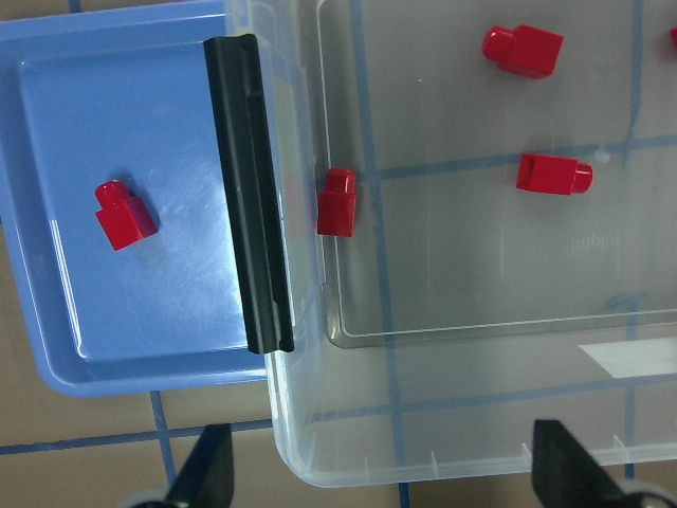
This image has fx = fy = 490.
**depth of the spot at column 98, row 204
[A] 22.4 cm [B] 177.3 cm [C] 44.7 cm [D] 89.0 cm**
C

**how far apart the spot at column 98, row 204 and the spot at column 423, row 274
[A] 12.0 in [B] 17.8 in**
A

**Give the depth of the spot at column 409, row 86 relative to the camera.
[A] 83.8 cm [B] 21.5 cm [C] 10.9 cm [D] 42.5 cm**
D

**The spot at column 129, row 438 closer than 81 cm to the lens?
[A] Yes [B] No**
A

